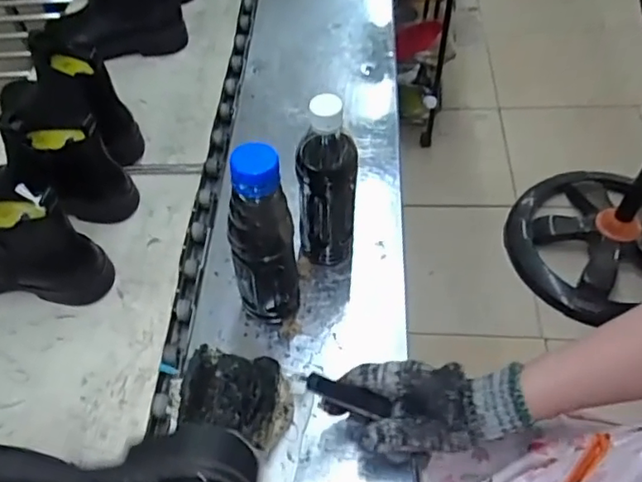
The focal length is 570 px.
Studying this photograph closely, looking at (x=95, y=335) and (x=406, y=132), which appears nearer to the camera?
(x=95, y=335)

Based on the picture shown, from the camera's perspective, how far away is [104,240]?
2.358 ft

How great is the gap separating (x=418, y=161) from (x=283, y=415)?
1346mm

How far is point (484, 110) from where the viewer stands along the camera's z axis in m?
1.768

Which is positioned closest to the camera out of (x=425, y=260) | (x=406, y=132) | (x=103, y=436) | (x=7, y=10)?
(x=103, y=436)

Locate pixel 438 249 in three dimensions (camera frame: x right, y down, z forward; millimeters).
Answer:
(307, 23, 1544)

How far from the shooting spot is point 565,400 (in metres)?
0.471

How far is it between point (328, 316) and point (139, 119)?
44.2cm

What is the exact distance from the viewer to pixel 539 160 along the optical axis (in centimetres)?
178.6

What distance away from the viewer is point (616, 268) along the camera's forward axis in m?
1.409

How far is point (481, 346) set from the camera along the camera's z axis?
134.6 cm

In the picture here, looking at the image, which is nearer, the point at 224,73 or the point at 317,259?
the point at 317,259

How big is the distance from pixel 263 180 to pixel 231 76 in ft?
1.677

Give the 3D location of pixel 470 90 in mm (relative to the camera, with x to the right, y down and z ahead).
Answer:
(427, -435, 1694)

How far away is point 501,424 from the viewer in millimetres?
477

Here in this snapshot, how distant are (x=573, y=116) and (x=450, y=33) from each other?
513mm

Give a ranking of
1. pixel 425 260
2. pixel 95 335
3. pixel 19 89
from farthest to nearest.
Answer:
1. pixel 425 260
2. pixel 19 89
3. pixel 95 335

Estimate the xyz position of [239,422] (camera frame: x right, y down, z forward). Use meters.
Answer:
(-0.070, 0.155, 0.483)

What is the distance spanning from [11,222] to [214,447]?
0.366m

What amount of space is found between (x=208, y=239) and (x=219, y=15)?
512mm

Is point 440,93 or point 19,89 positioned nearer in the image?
point 19,89

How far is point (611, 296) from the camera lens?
4.530ft

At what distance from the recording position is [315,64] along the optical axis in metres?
0.869
